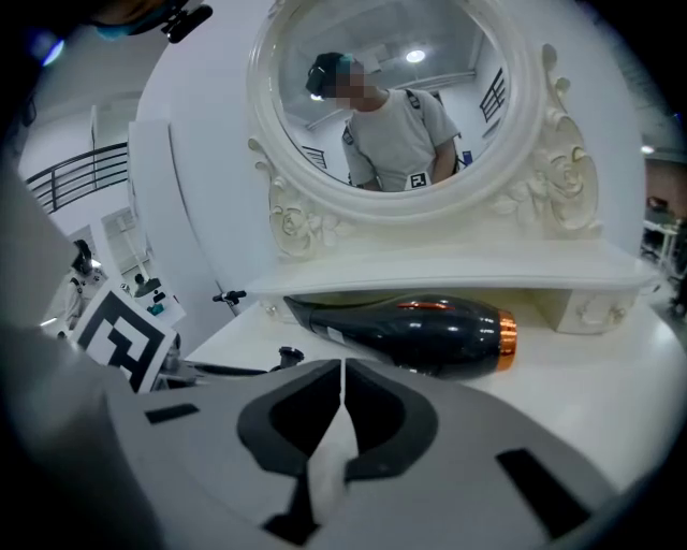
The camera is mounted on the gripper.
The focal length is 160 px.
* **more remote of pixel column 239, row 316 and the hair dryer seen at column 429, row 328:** pixel column 239, row 316
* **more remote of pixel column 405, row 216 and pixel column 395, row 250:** pixel column 395, row 250
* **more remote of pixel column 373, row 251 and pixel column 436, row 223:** pixel column 373, row 251
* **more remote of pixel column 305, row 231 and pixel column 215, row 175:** pixel column 215, row 175
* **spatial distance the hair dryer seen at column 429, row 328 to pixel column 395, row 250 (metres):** 0.17
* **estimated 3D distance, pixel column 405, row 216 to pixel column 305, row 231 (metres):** 0.21
